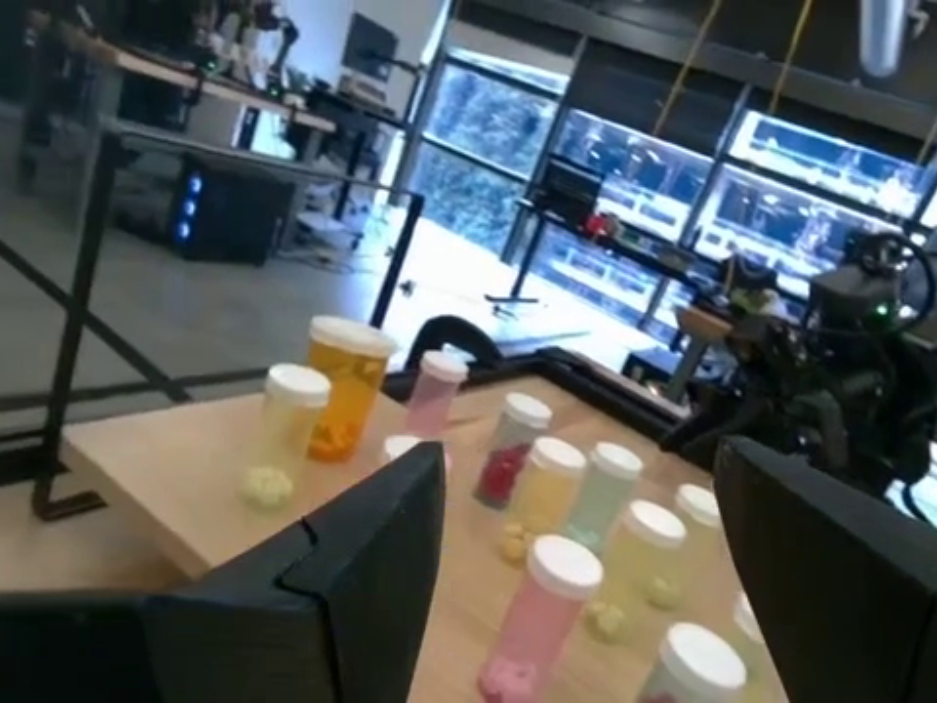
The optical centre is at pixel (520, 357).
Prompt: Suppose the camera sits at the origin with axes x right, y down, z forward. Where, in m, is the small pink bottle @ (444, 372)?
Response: (-0.044, 0.008, 0.359)

